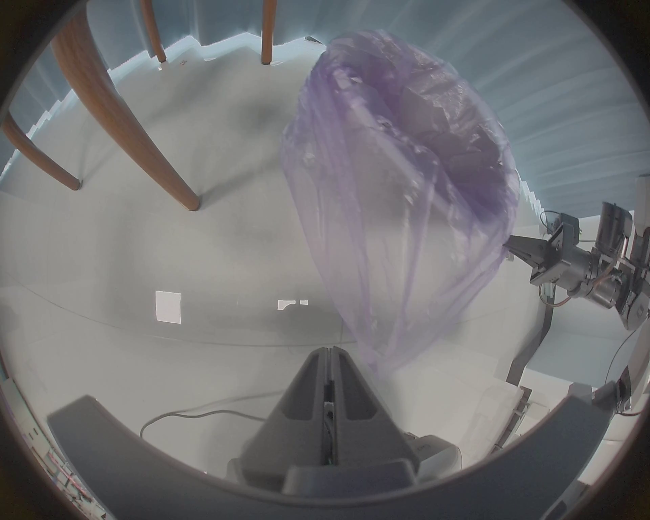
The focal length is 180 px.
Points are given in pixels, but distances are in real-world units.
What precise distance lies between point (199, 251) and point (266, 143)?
0.783ft

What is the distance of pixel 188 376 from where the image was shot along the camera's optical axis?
239 millimetres

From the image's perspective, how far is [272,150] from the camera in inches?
11.71

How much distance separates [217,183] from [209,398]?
1.337 feet

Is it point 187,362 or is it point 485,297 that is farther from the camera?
point 485,297

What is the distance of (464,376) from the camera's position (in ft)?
1.484

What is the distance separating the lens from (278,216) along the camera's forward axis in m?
0.301

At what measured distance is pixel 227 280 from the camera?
0.895ft

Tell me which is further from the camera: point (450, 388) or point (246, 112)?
point (450, 388)

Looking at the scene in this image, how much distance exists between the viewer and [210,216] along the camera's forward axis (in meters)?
0.266

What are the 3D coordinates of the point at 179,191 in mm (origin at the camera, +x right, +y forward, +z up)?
(-201, 190, 96)

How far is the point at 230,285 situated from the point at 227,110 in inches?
14.30

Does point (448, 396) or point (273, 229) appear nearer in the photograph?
point (273, 229)

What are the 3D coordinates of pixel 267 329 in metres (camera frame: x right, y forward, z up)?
(-0.101, 0.289, -0.120)

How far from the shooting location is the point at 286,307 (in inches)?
11.82

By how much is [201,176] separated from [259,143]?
0.127 meters

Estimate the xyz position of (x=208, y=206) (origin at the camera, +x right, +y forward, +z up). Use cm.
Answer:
(-20.4, 26.5, 9.5)

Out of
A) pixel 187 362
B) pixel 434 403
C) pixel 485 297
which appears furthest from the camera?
pixel 485 297

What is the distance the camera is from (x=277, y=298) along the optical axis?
296 mm

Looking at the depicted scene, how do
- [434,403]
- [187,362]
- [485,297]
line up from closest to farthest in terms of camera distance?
[187,362]
[434,403]
[485,297]

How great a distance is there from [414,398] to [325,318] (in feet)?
1.273

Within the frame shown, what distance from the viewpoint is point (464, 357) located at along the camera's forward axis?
448mm

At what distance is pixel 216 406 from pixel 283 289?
11.05 inches
